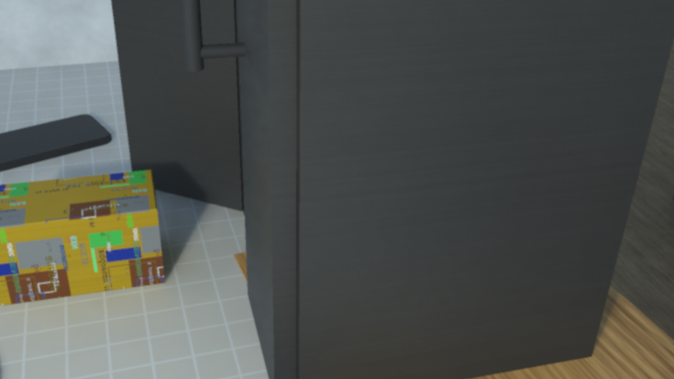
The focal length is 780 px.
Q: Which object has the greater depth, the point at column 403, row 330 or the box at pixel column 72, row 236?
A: The box at pixel column 72, row 236.
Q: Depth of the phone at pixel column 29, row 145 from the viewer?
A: About 78.7cm.
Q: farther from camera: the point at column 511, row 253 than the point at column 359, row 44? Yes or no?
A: Yes.
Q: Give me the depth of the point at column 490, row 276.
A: About 48.6cm.
